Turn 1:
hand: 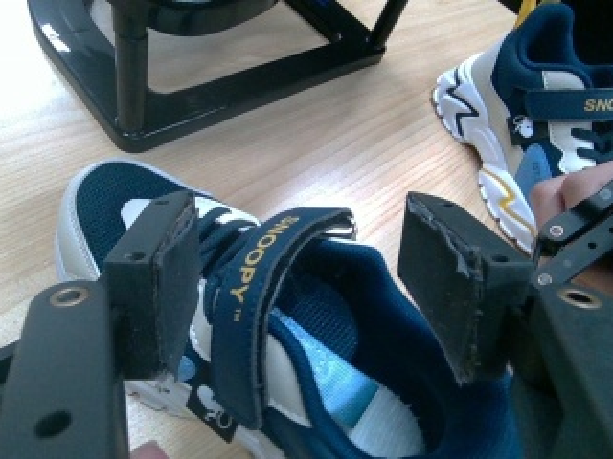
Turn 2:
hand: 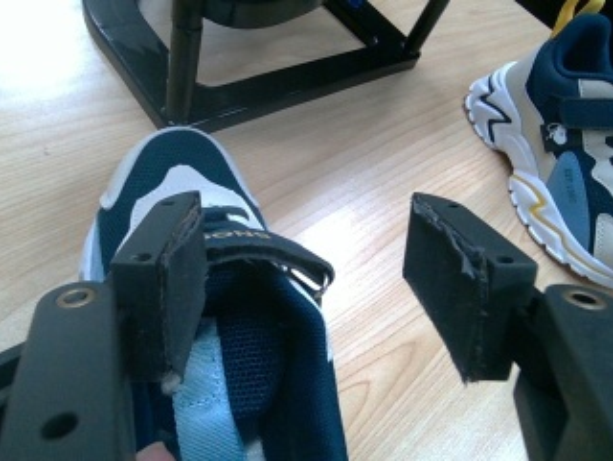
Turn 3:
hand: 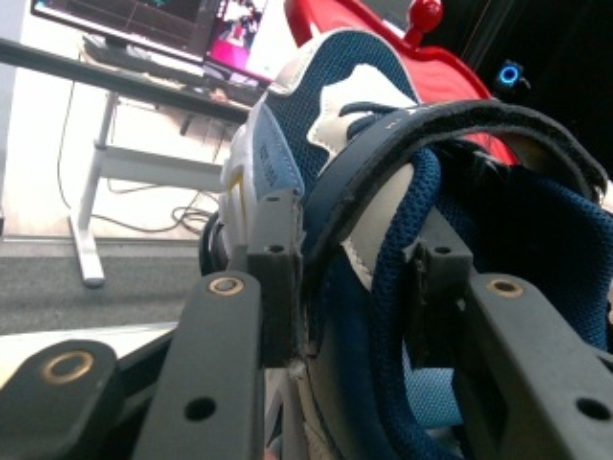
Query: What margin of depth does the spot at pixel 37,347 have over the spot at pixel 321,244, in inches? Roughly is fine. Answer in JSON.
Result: {"result_in": 14}
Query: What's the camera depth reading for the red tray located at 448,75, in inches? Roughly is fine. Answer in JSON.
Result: {"result_in": 17}
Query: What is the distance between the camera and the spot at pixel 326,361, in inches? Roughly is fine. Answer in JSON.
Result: {"result_in": 4}
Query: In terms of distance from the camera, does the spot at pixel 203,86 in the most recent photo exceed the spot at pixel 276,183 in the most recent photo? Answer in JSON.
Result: {"result": true}
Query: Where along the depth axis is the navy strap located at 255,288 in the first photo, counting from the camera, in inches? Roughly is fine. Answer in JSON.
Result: {"result_in": 5}
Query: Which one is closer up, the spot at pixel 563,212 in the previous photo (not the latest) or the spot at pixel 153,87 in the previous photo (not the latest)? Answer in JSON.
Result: {"result": "spot at pixel 153,87 in the previous photo (not the latest)"}
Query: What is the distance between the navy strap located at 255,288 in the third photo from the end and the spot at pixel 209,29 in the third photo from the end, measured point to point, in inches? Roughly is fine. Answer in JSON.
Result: {"result_in": 6}
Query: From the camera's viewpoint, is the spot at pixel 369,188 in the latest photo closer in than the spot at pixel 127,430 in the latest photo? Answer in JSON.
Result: {"result": false}
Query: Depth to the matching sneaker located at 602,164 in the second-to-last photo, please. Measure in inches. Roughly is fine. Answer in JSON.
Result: {"result_in": 12}
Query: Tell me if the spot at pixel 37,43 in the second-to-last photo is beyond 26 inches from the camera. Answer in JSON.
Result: {"result": false}
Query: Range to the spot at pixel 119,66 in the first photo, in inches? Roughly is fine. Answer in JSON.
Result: {"result_in": 8}
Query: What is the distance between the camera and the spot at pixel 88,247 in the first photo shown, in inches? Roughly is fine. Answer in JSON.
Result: {"result_in": 7}
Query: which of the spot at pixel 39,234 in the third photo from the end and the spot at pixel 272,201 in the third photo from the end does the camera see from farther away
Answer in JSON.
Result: {"result": "spot at pixel 272,201 in the third photo from the end"}
